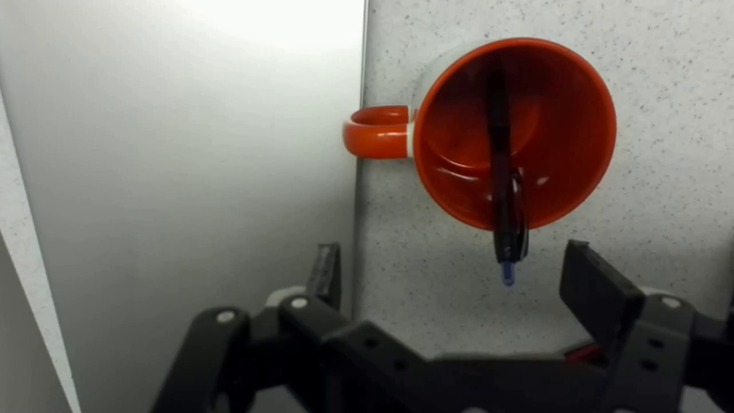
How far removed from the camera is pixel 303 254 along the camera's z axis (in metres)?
0.29

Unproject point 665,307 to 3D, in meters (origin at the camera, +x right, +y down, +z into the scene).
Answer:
(0.079, 0.026, 0.113)

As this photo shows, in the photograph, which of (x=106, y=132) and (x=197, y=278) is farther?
(x=197, y=278)

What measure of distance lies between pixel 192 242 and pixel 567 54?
0.842 feet

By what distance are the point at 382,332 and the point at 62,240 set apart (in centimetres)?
30.8

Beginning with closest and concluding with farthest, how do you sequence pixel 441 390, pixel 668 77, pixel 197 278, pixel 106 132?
pixel 441 390 → pixel 668 77 → pixel 106 132 → pixel 197 278

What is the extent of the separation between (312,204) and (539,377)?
20.8cm

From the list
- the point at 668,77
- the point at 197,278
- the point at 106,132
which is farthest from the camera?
the point at 197,278

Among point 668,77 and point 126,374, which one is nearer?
point 668,77

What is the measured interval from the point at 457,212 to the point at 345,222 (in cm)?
10.9

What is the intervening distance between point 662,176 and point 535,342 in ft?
0.48

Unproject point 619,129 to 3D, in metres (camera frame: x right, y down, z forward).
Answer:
(0.157, -0.049, 0.265)

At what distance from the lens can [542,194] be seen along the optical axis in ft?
0.68

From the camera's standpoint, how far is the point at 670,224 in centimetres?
28.3

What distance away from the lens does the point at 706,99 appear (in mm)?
255

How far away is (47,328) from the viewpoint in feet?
1.18

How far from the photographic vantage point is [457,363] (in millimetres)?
95

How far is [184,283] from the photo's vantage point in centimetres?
31.1

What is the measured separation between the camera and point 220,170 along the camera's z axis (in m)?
0.28

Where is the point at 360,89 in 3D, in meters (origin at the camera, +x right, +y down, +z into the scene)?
(-0.005, -0.072, 0.253)

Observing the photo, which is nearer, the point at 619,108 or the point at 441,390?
the point at 441,390

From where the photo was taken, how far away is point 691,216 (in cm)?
28.0

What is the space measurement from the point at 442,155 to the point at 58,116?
0.823 ft
